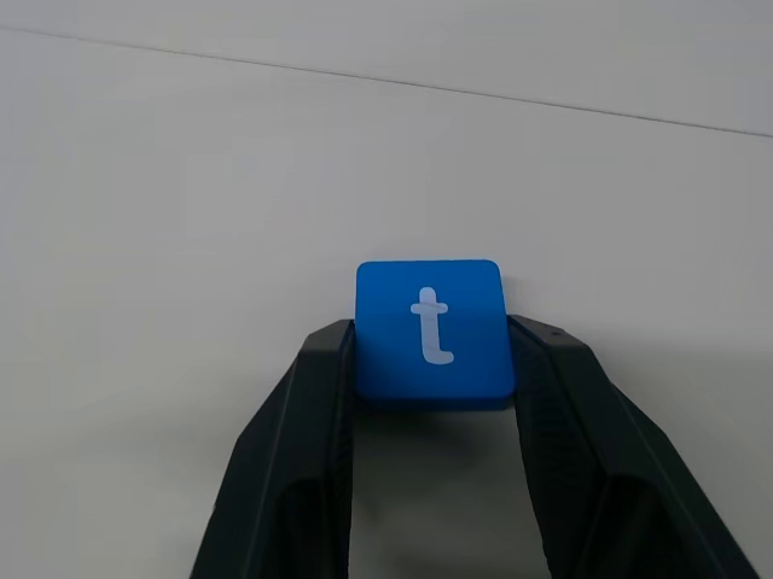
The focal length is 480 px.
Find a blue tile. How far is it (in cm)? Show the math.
Location: (430, 319)
Edge pixels: (355, 335), (507, 335)
Size in pixels = 507 − 355 = 152 px
Actual size ≈ 3.0 cm
Distance from the camera = focal length × actual size / size in pixels = 480 × 3.0 / 152 = 9.5 cm
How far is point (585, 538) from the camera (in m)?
0.063
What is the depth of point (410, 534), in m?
0.085
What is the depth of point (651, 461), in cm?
6.0
